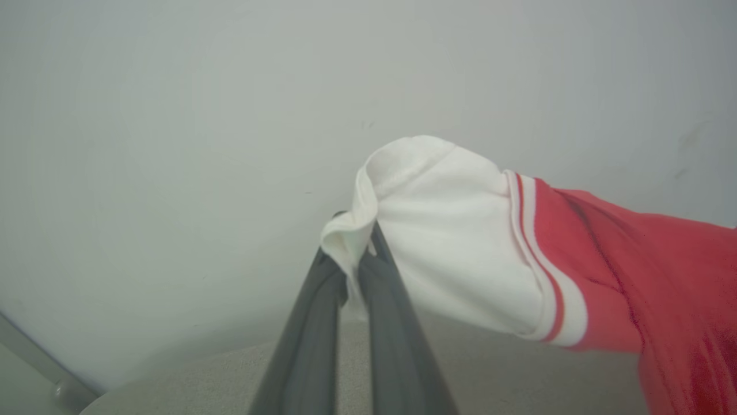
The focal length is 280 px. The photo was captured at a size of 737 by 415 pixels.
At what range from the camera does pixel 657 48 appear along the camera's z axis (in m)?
0.430

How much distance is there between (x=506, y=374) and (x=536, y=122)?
1.220 ft

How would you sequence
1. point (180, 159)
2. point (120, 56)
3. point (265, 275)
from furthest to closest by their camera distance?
point (265, 275) > point (180, 159) > point (120, 56)

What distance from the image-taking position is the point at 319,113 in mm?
402

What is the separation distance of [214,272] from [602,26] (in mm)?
739

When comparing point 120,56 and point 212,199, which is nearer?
point 120,56

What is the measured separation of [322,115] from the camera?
403mm

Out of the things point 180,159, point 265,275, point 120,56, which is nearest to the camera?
point 120,56

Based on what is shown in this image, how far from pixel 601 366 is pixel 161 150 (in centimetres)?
62.7

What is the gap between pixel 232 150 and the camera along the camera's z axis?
40.6 cm

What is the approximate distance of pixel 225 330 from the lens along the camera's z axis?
1.847 feet

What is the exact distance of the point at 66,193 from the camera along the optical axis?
1.301ft

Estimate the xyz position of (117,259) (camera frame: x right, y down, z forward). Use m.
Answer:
(-0.416, 0.102, 0.460)

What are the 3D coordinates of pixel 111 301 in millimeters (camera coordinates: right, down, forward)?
(-465, 187, 497)

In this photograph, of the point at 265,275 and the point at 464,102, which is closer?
the point at 464,102

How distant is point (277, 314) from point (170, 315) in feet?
0.657

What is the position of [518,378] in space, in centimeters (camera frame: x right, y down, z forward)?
(17.5, 20.7, 31.7)

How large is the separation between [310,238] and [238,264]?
136 millimetres

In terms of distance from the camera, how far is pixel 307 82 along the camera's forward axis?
38.1 centimetres

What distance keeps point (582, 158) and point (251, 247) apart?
0.607 metres

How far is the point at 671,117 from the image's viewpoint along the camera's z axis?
19.36 inches

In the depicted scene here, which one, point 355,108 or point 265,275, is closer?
point 355,108

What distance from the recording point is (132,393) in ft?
1.147
